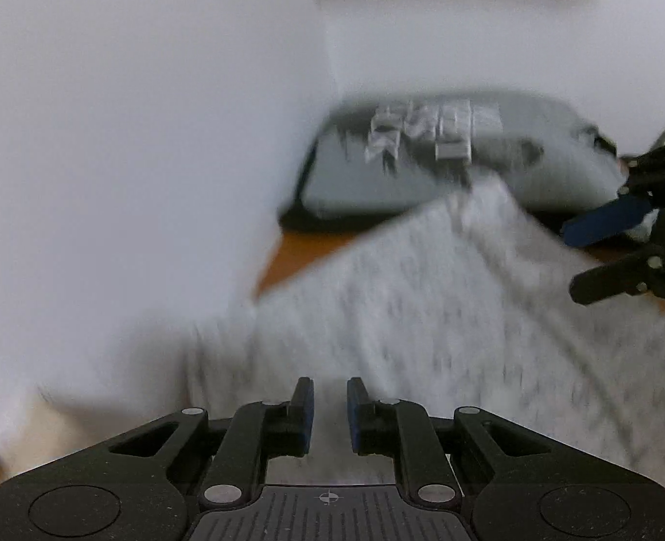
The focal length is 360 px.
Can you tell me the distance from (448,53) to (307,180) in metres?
0.273

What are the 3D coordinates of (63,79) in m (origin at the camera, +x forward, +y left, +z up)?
(0.128, 0.134, 0.100)

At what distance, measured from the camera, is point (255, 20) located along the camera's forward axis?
0.926ft

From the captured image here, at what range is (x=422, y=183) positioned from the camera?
362 mm

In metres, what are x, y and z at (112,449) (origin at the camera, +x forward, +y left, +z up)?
(0.066, 0.052, -0.041)

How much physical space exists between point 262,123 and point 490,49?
0.334 m

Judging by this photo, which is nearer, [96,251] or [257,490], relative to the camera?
[257,490]

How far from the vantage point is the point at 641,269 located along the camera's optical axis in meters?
0.147

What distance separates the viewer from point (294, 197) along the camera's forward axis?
396mm

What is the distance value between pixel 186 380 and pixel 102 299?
9.0 cm

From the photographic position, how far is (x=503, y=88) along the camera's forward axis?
435mm

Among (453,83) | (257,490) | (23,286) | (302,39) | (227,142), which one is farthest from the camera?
(453,83)

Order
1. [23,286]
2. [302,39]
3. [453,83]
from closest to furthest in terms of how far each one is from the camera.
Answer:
[23,286], [302,39], [453,83]

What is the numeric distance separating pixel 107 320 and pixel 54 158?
94mm

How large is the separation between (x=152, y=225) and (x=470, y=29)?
45.5 cm

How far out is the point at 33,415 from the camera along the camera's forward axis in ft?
0.404

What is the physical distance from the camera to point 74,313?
0.154 metres

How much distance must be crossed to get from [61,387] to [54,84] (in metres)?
0.154

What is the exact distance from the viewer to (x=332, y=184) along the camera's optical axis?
390 millimetres

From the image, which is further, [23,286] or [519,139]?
[519,139]

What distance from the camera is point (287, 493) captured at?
0.190ft

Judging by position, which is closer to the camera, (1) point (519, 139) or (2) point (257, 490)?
(2) point (257, 490)

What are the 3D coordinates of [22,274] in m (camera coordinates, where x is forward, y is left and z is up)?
(0.123, 0.142, 0.002)
